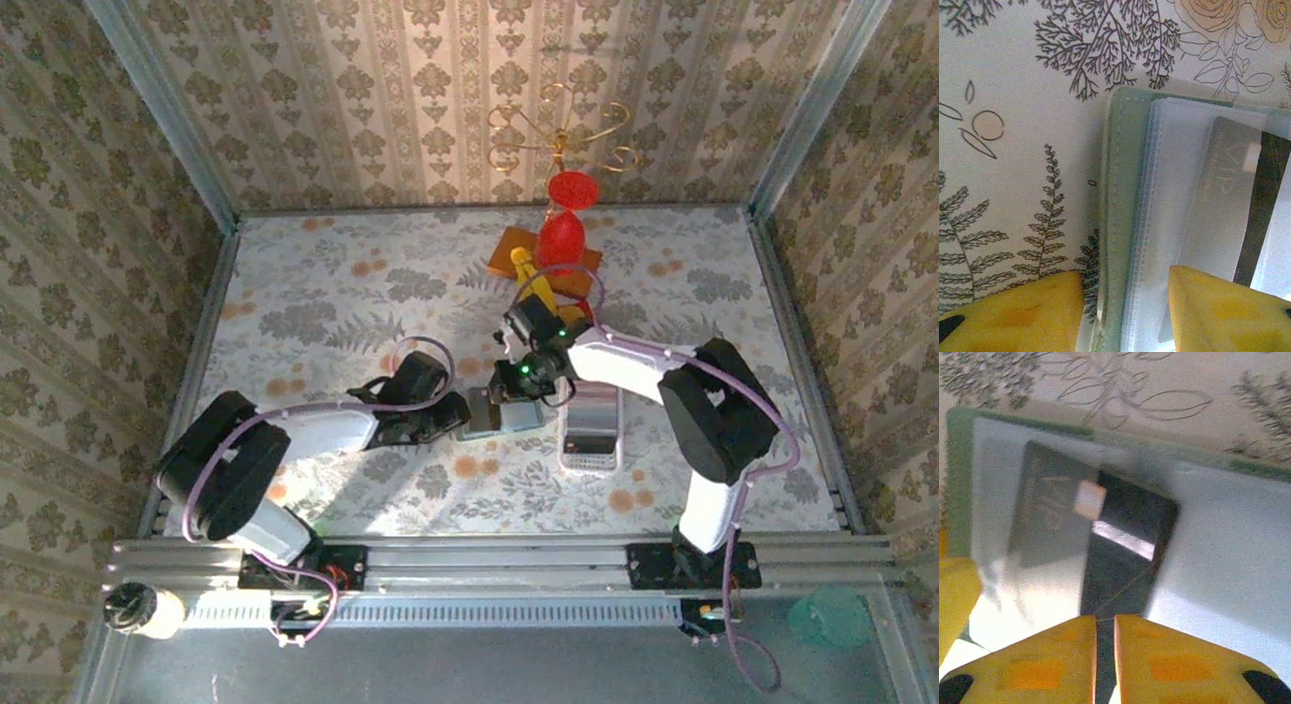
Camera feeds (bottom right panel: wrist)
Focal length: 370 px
Input: the 3d offset from hand to the dark credit card at <1127, 542> in hand frame
Reply in plain English.
Output: 0.7 cm right, 1.3 cm up and 2.2 cm forward from the fingertips.
Input: How would the gripper need to translate, in its own coordinates, for its tips to touch the sleeves at <1267, 551>? Use a full sentence.
Output: The fingertips need to go 4.1 cm right, 1.9 cm up and 0.8 cm forward.
Input: alignment move for the grey card marked VIP at <1047, 514>? Use a full sentence.
Output: Move 1.9 cm left and 1.5 cm up to align with the grey card marked VIP at <1047, 514>.
Input: After a 8.8 cm push forward along its pointing axis, is the end effector still shy of the grey card marked VIP at <1047, 514>?
Output: no
